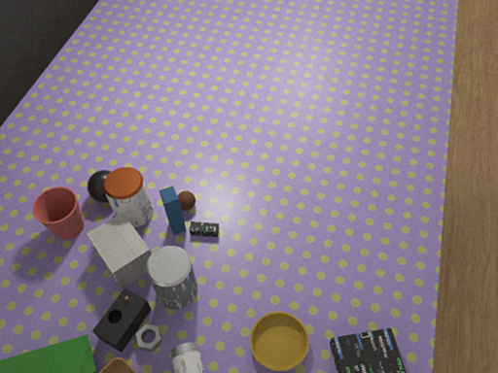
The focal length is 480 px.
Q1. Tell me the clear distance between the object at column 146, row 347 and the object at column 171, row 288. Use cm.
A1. 4 centimeters

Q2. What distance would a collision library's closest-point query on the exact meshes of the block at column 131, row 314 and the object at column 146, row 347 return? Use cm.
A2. 1 centimeter

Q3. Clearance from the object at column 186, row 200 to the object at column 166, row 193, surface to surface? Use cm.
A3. 1 centimeter

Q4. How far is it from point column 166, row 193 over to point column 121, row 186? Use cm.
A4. 9 centimeters

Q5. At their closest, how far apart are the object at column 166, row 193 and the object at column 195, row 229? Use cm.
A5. 1 centimeter

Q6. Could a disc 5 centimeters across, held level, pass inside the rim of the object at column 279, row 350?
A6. yes

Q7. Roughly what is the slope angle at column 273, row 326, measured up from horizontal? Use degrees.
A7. 1°

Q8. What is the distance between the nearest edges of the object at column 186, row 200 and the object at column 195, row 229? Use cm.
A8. 3 centimeters

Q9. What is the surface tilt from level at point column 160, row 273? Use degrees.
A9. 0°

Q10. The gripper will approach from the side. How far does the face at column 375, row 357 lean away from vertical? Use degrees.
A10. 90°

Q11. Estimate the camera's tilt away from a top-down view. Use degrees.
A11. 35°

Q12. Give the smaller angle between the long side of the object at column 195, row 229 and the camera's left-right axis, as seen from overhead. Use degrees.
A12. 5°

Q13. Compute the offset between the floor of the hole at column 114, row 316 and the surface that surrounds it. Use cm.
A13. 3 centimeters

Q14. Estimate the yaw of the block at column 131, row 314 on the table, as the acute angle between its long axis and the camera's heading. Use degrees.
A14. 31°

